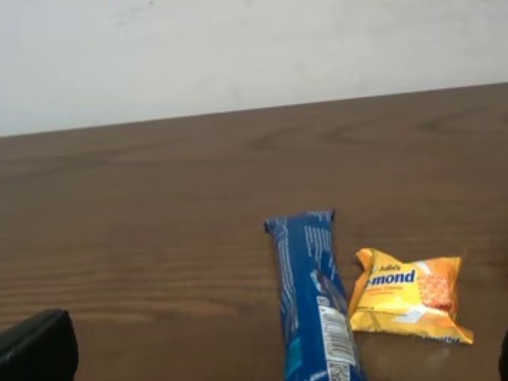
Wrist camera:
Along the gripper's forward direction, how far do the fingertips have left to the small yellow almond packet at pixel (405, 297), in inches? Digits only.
5.7

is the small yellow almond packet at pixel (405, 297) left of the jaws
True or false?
False

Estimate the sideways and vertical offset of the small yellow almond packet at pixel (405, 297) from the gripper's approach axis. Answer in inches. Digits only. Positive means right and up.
[2.9, -4.6]

